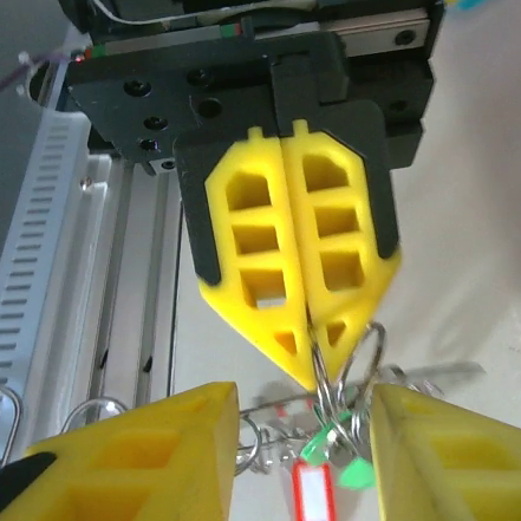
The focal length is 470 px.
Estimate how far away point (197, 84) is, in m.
0.120
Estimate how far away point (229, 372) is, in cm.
30.0
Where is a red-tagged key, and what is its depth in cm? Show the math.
Pixel: (311, 481)
Edges: (293, 492), (332, 489)
Span in the image = sqrt((332 - 293)**2 + (492 - 489)**2) = 39 px
True span ~ 2.2 cm
Depth = focal length * true span / span in the image = 470 * 2.2 / 39 = 26.5 cm
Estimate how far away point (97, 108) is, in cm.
12.2
